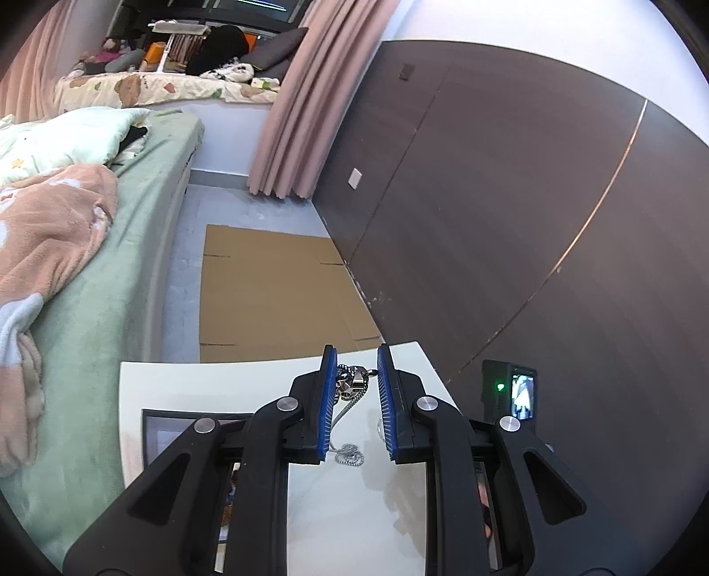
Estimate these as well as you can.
- The spot at pixel (161, 266) or the spot at pixel (518, 367), farther from camera?
- The spot at pixel (161, 266).
- Tell me how far into the scene the spot at pixel (369, 446) sits, measured from the camera.
- 287 mm.
- Less than 34 mm between the lens and the spot at pixel (218, 434)? (Y/N)
- N.
- What's the distance from my viewpoint to the spot at pixel (151, 328)?
- 456 mm.
- Please verify whether the lens is less than 2000 mm from the spot at pixel (266, 203). (Y/N)
- Y.
- I'd like the distance from the camera to the spot at pixel (217, 264).
- 1025 mm.
